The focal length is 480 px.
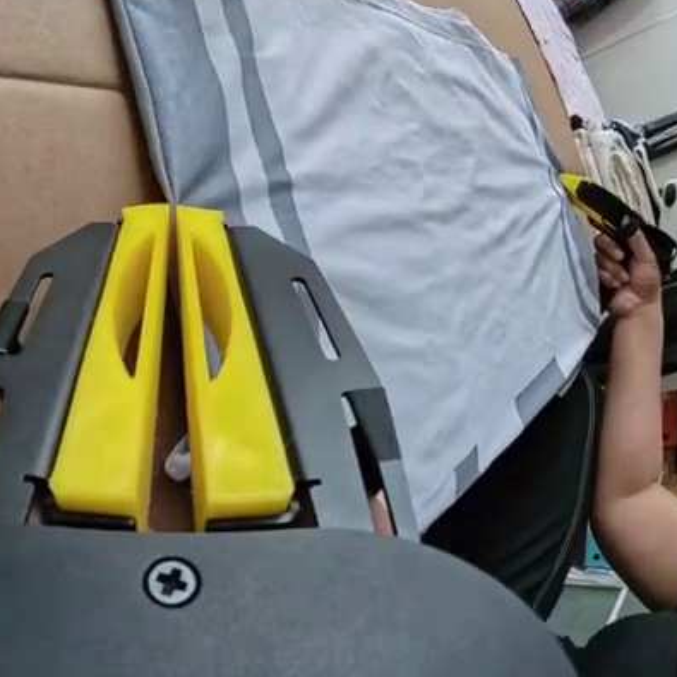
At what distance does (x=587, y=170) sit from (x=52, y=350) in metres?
1.120

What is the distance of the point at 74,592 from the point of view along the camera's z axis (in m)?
0.048

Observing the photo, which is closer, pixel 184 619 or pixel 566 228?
pixel 184 619

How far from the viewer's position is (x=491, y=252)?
1.500 ft

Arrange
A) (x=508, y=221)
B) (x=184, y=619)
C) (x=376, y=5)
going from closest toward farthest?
(x=184, y=619), (x=376, y=5), (x=508, y=221)

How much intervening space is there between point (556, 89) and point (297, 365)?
1.041m

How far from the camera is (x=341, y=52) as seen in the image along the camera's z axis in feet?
1.014

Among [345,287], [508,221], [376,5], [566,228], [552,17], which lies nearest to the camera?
[345,287]

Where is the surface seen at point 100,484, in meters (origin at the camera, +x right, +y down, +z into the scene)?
(-0.032, 0.023, 0.064)

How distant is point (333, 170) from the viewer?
28.2 centimetres

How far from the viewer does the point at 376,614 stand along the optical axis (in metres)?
0.057

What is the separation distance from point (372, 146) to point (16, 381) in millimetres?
296

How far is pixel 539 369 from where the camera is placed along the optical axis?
52.9 cm

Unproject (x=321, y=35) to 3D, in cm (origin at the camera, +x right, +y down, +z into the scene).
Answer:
(0.0, -20.5, 29.5)

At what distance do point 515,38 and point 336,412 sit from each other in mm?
899

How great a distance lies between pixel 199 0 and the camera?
0.211 meters

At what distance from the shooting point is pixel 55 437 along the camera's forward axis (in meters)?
0.066

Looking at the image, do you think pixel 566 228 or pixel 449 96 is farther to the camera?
pixel 566 228

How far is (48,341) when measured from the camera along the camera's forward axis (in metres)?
0.075

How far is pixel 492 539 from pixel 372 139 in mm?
607

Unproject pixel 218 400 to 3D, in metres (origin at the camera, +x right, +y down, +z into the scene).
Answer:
(-0.019, 0.011, 0.079)

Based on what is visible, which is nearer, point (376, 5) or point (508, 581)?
point (376, 5)

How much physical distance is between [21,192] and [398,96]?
308 millimetres
